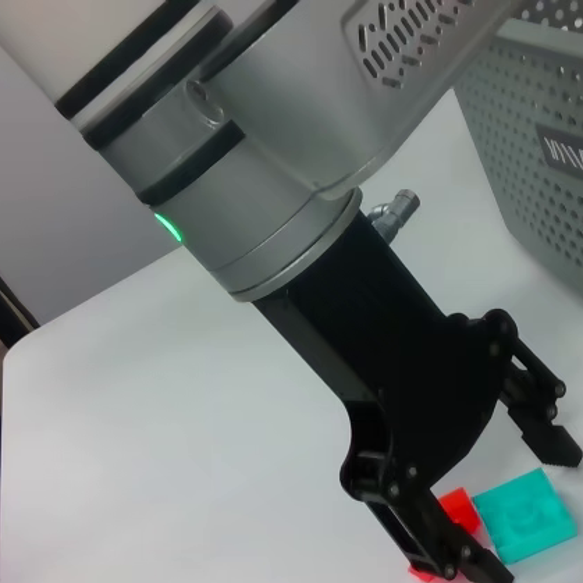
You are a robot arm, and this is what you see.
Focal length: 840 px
What's the grasp width for the teal block?
Answer: Somewhere near 0.032 meters.
Guess how far the teal block is from the lens.
Answer: Its depth is about 0.337 meters.
